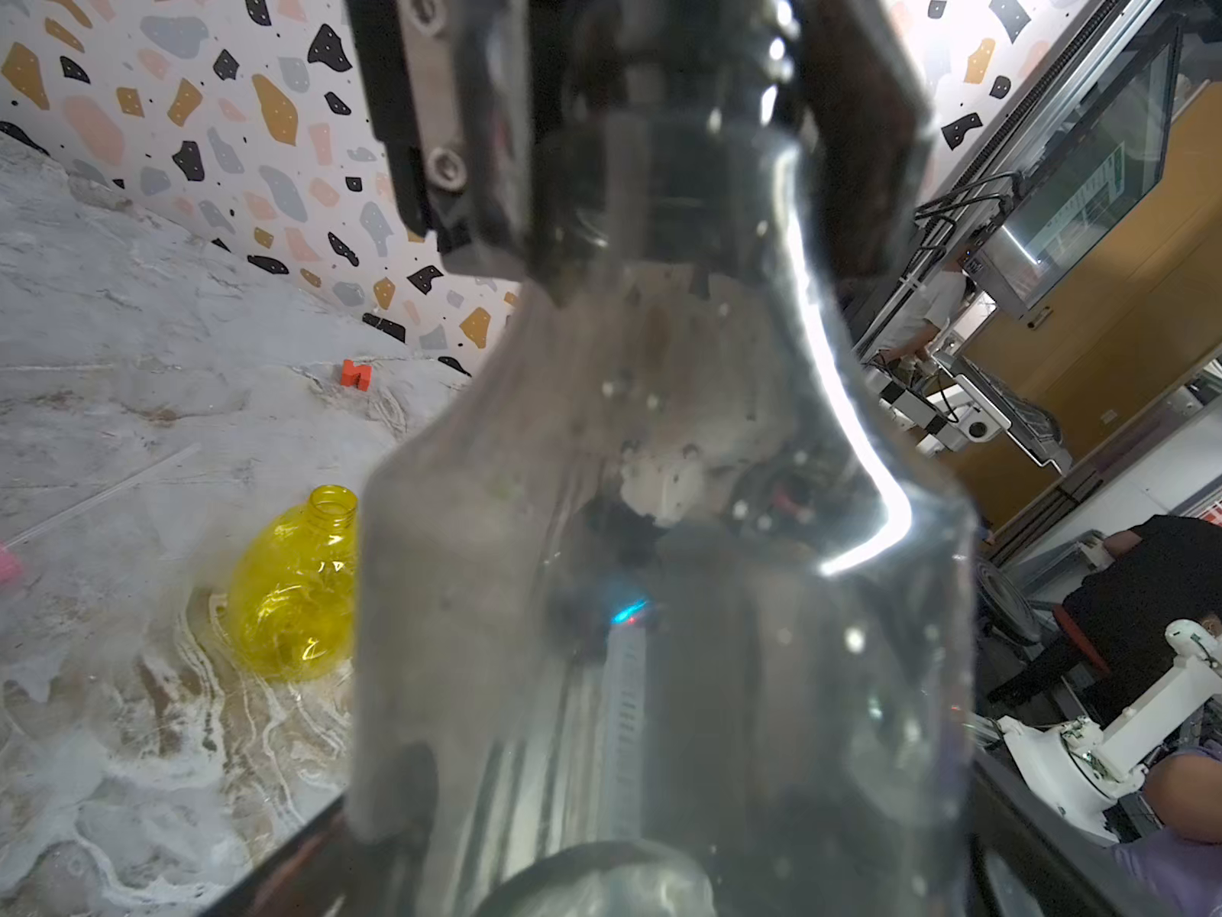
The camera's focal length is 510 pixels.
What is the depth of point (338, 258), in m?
0.669
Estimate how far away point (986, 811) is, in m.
0.076
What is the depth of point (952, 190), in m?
0.608
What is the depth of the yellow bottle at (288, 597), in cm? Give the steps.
Physical span ≈ 11.4 cm
Endpoints: (285, 681), (292, 507)
Span in the image = √((292 − 285)² + (681 − 507)²) = 174 px
Depth = focal length × physical span / span in the image = 510 × 11.4 / 174 = 33.4 cm
